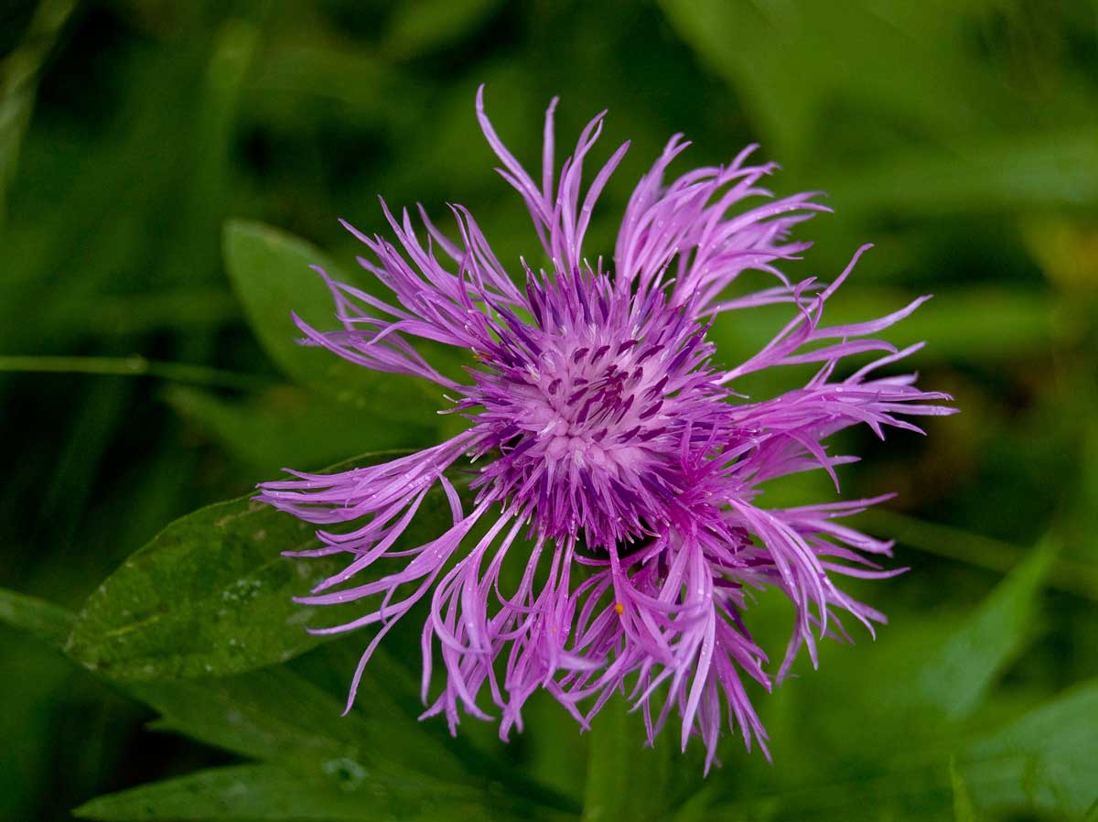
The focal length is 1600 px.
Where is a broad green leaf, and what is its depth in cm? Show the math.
Location: (214, 595)
Edge pixels: (69, 651), (445, 502)
Span in the image = √((445 - 69)² + (651 - 502)²) = 404 px
Real span ≈ 3.1 cm
Depth = focal length · real span / span in the image = 1600 · 3.1 / 404 = 12.3 cm
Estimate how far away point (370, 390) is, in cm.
13.9
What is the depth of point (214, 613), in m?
0.12
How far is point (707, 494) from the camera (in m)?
0.12
